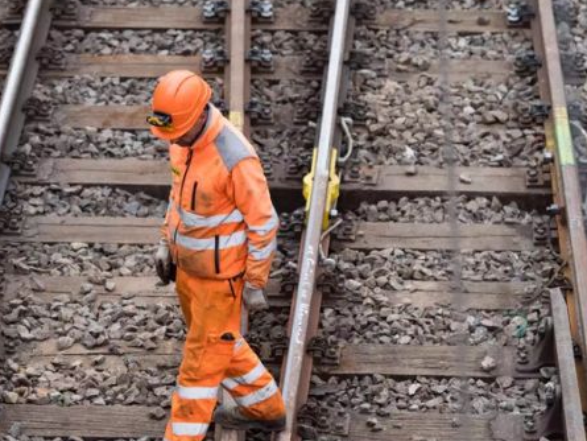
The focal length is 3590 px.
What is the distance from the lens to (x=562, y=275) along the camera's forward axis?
1864cm

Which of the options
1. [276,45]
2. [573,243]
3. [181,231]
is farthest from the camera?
[276,45]

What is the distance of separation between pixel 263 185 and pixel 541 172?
15.4 ft

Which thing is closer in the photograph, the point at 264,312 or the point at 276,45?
the point at 264,312

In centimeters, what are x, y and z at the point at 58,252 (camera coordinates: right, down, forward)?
(-125, 17, 1910)

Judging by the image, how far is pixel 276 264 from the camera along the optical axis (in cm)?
1892

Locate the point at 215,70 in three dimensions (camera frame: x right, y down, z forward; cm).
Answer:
(-47, -89, 2146)

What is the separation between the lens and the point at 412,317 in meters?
18.4

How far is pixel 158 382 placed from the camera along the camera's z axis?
1768 centimetres

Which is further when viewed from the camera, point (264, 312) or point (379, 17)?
point (379, 17)

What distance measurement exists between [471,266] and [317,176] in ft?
3.11

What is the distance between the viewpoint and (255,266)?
1573cm

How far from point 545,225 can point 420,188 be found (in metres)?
0.83

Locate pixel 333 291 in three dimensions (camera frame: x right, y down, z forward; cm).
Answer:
(20, 36, 1855)

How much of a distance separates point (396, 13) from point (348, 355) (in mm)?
5075

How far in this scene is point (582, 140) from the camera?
2104cm

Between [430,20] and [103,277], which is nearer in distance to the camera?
[103,277]

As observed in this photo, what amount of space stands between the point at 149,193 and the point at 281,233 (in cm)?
103

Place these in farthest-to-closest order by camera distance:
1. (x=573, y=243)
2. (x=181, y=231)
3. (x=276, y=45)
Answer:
(x=276, y=45)
(x=573, y=243)
(x=181, y=231)

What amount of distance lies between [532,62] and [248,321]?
13.2ft

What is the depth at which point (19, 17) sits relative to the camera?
73.9 ft

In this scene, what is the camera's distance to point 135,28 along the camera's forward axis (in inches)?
882

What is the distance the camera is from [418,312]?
18.5 metres
